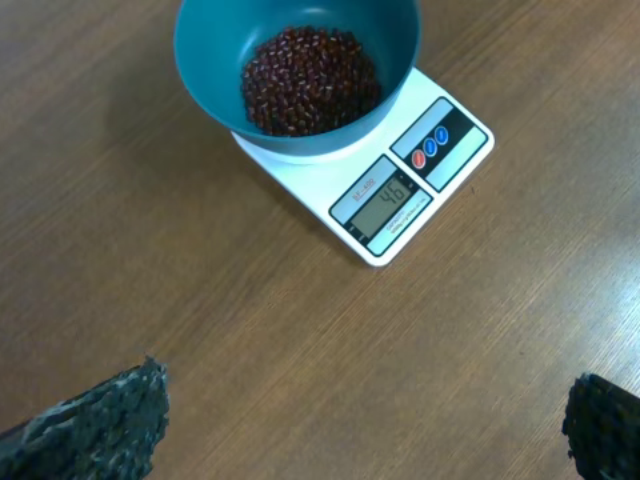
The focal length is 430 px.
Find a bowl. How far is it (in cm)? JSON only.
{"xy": [207, 54], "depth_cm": 32.0}
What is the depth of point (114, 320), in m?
0.35
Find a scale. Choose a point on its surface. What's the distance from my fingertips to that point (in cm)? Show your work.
Where the fingertips would meet: pixel (369, 393), depth ≈ 9.5 cm
Scale: pixel (460, 147), depth ≈ 36.2 cm
Forward = object depth - fingertip depth = 36.2 - 9.5 = 26.7 cm
Right of the fingertips ≈ 7.3 cm
Down from the fingertips ≈ -11.2 cm
Distance = sqrt(forward^2 + right^2 + down^2) = sqrt(26.7^2 + 7.3^2 + (-11.2)^2) = 29.9 cm
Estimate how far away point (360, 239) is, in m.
0.34
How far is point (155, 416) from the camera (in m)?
0.09
